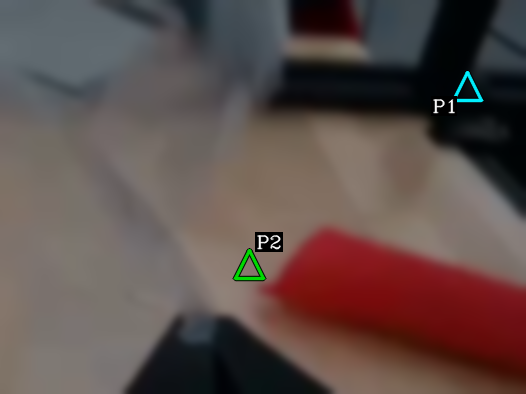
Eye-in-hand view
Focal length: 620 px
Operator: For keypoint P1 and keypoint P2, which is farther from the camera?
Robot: keypoint P1
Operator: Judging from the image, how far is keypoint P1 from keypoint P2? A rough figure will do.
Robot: 32cm
